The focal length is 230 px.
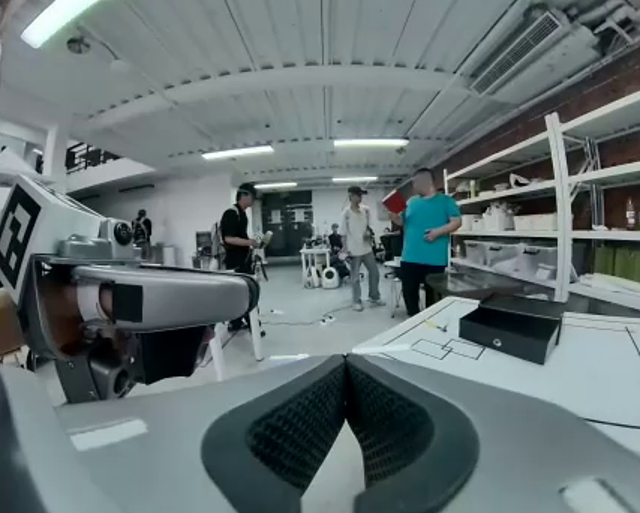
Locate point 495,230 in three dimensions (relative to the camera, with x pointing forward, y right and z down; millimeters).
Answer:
(2162, 2025, -279)

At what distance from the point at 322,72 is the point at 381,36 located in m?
0.73

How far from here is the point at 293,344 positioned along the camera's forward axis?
2.28 metres

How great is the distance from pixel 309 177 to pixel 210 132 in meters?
2.70

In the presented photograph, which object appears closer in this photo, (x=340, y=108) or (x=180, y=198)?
(x=340, y=108)

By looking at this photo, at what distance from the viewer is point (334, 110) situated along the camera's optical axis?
3.00 meters

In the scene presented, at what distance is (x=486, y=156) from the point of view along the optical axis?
2.85 m

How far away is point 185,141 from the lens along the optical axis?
3.61 metres

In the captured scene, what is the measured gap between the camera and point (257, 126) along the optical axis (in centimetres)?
340.6

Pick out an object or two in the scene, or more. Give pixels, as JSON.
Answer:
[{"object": "box", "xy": [510, 326]}]

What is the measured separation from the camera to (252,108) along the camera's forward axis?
9.278 feet

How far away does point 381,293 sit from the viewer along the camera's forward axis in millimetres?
3826

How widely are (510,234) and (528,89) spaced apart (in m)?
1.67

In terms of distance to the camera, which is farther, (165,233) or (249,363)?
(165,233)

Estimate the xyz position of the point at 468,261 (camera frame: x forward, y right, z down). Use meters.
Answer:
(2.725, 2.027, 0.099)

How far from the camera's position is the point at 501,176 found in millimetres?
2563

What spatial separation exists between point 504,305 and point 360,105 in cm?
331.7

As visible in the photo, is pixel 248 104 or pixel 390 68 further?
pixel 248 104
